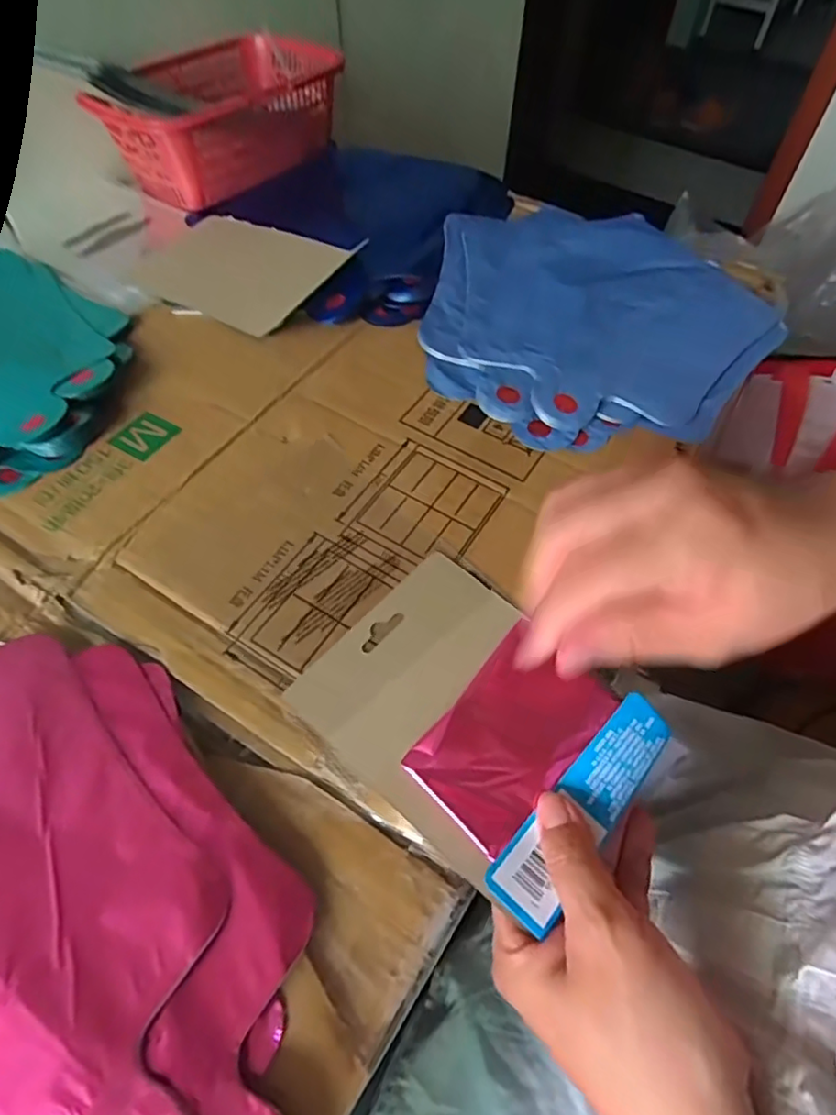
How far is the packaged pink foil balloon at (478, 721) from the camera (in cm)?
27.9
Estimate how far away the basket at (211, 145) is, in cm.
54.5
